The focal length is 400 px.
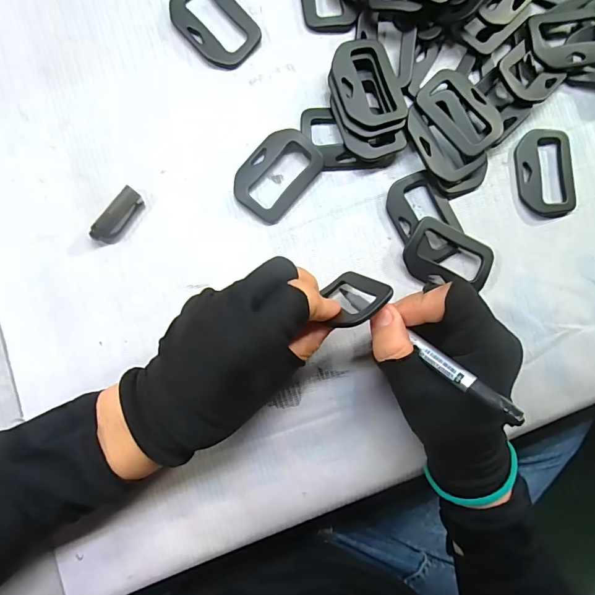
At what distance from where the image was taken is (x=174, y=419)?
0.649 ft

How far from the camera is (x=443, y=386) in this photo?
209mm

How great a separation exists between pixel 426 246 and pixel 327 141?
9.9 centimetres

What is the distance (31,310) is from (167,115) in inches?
6.05

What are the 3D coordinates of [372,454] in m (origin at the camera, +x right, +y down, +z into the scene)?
(0.050, 0.106, 0.269)

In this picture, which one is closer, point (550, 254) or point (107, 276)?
point (107, 276)

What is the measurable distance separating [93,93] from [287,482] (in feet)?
0.94

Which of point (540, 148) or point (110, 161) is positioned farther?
point (540, 148)

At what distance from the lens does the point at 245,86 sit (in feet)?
0.90

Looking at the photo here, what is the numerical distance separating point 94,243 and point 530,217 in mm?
300

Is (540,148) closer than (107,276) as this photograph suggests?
No

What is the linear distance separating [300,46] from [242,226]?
0.438 feet

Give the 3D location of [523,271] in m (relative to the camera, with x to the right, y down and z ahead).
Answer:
(0.162, -0.018, 0.286)

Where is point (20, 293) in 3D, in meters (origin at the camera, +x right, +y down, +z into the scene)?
(-0.174, -0.003, 0.251)

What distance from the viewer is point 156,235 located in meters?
0.26

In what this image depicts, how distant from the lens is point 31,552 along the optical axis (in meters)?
0.24

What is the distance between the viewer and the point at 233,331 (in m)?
0.18

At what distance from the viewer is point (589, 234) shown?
0.959 feet

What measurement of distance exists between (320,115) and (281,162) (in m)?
0.04

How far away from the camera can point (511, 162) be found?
0.29 m

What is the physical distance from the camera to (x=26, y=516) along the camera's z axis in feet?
0.63
